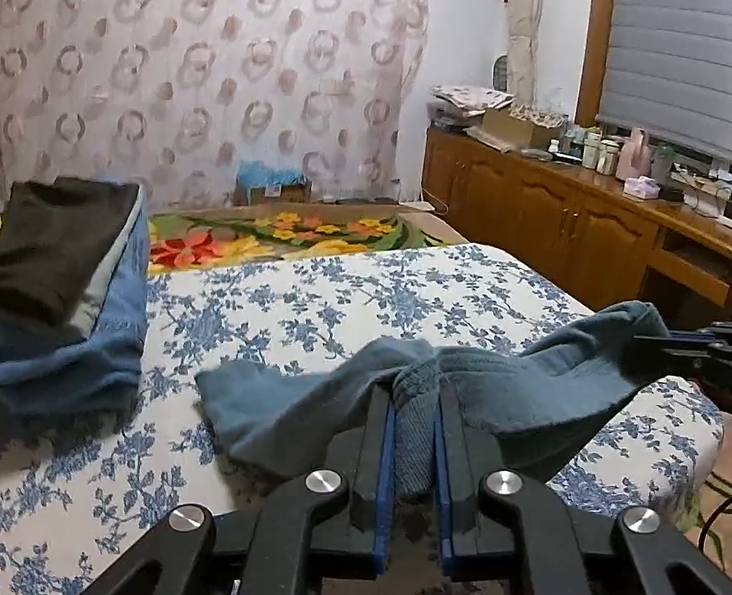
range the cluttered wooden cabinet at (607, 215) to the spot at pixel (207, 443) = 5.2 feet.
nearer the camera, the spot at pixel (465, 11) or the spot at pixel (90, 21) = The spot at pixel (90, 21).
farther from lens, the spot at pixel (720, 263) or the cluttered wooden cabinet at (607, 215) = The cluttered wooden cabinet at (607, 215).
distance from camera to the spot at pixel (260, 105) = 6.7 feet.
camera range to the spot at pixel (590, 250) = 5.1 feet.
